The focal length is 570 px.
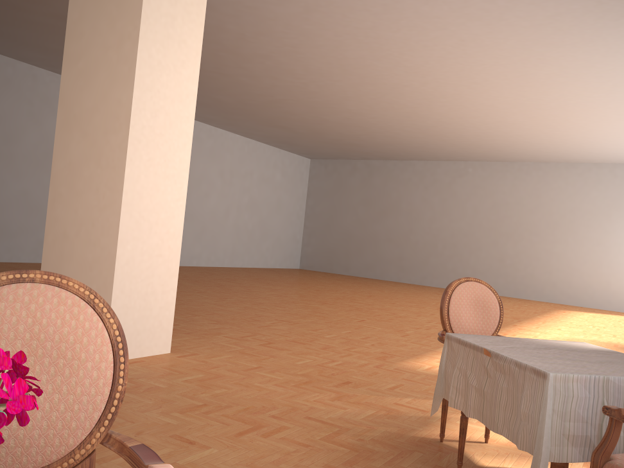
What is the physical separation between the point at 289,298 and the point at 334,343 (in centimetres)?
416

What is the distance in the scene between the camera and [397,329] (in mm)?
7571

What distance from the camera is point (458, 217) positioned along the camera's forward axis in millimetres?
17749

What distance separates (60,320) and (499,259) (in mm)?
17052

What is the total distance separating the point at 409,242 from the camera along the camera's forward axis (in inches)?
729

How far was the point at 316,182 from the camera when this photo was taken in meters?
20.5

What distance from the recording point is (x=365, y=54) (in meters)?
8.84

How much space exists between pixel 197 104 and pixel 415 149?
6.57m

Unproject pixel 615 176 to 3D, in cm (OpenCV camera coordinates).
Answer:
(825, -157, 1558)

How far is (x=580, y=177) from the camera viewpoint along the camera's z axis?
16.0 m

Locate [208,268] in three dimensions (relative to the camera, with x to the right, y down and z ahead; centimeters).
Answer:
(-290, 95, 1590)

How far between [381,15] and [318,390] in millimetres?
5161

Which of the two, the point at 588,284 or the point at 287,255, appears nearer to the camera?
the point at 588,284

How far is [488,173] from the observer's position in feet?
57.0

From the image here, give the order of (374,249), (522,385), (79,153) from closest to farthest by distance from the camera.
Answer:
(522,385), (79,153), (374,249)

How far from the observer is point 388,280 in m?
18.8

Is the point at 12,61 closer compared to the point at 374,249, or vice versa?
the point at 12,61

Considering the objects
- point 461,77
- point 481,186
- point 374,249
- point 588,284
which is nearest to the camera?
point 461,77

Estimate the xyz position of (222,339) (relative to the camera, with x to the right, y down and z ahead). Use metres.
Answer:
(-0.87, 1.03, 5.53)

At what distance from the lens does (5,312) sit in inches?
42.2

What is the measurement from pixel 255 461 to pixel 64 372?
1748 mm

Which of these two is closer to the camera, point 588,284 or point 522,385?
point 522,385

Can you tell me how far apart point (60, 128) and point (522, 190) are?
48.3 feet
